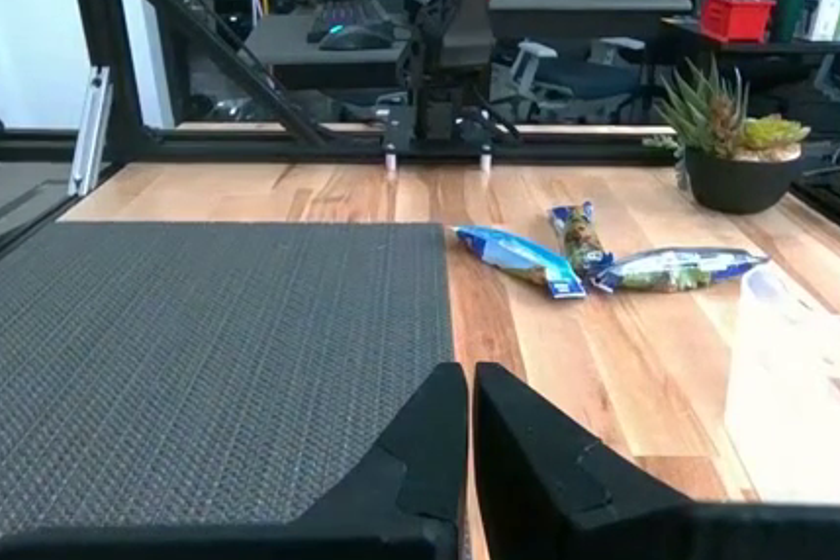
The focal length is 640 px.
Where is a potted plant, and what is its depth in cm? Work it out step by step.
Pixel: (741, 151)
Endpoints: (667, 98), (786, 190)
Span in the image = √((786 − 667)² + (190 − 98)²) = 150 px
Actual span ≈ 14.2 cm
Depth = focal length × actual span ÷ span in the image = 640 × 14.2 ÷ 150 = 60.6 cm
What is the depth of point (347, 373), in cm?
37.2
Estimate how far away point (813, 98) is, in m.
2.810
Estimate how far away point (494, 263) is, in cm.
49.1
